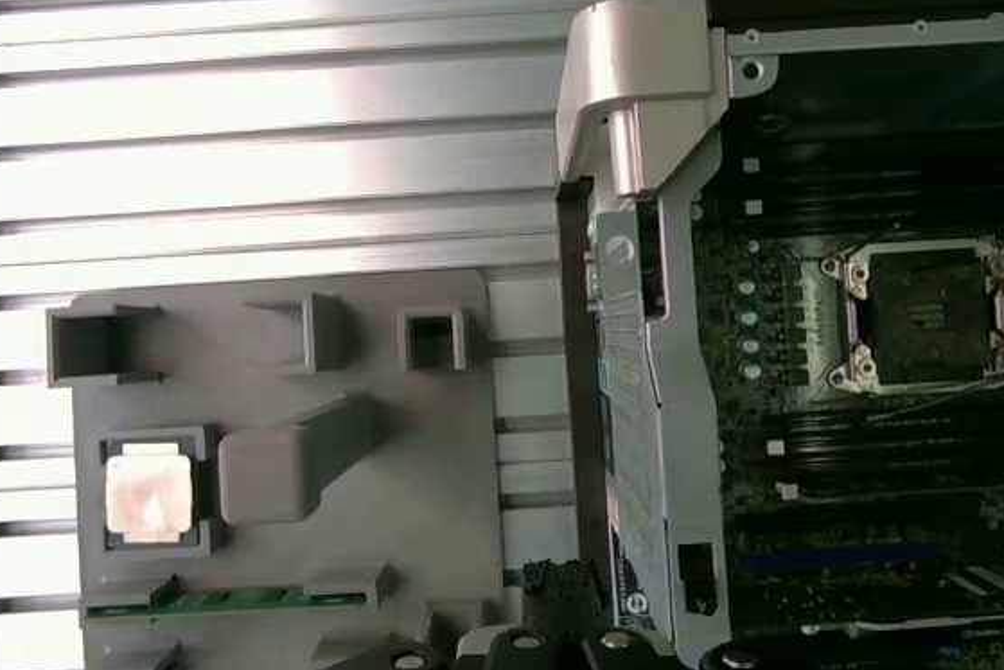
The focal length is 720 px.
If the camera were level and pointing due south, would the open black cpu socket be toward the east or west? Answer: west
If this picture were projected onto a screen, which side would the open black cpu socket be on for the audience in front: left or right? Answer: right
